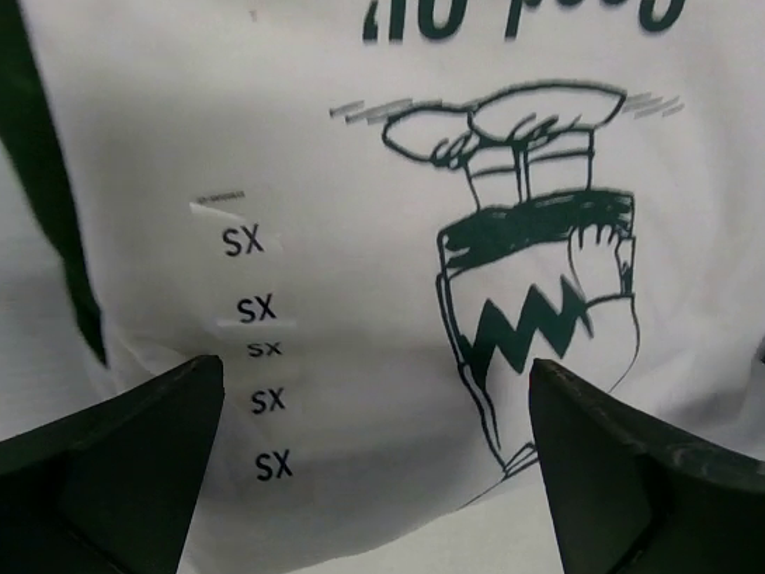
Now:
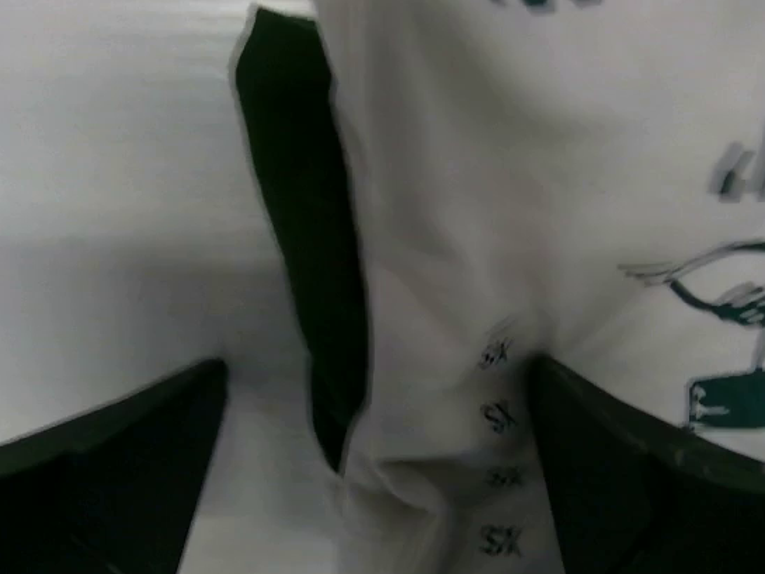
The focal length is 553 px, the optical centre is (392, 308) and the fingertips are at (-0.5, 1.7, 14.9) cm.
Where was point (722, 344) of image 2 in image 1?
[445, 192]
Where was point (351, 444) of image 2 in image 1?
[106, 332]
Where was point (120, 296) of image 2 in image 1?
out of view
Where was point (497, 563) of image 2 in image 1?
[265, 419]
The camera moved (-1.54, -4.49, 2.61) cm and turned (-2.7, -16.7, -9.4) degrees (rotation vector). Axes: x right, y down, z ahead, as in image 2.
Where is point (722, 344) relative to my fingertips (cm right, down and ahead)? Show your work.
In image 1: (445, 192)
Lens distortion: small
Without the rotation = (445, 192) rotated by (2.7, 16.7, 9.4) degrees = (641, 179)
Shift in y = 179 - 344 = -165 px
Pixels from centre = 179 - 308 = -129 px
Depth = (focal length * move down - pixels from centre * move ahead) / shift = (553 * (-4.49) - (-129) * 2.61) / (-165) = (-2482.97 - (-336.69)) / (-165) = -2146.28 / (-165) = 13.0 cm
Right of the camera ~ 7.9 cm
Down from the camera ~ 0.9 cm
Offset = (right, down, depth) - fingertips = (7.9, 0.9, 13.0) - (-0.5, 1.7, 14.9) = (8.4, -0.8, -1.9) cm
If I closed now, would that point be between the fingertips? no
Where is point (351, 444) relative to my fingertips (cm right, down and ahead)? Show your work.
In image 1: (106, 332)
Lens distortion: small
Without the rotation = (106, 332) rotated by (2.7, 16.7, 9.4) degrees = (289, 275)
Shift in y = 275 - 444 = -169 px
Pixels from centre = 275 - 308 = -33 px
Depth = (focal length * move down - pixels from centre * move ahead) / shift = (553 * (-4.49) - (-33) * 2.61) / (-169) = (-2482.97 - (-86.13)) / (-169) = -2396.84 / (-169) = 14.2 cm
Right of the camera = (x - centre x) * depth / focal length = (351 - 392) * 14.2 / 553 = -1.1 cm
Down from the camera = (y - centre y) * depth / focal length = (444 - 308) * 14.2 / 553 = 3.5 cm
Offset = (right, down, depth) - fingertips = (-1.1, 3.5, 14.2) - (-0.5, 1.7, 14.9) = (-0.6, 1.8, -0.7) cm
If I closed now, would that point be between the fingertips? yes
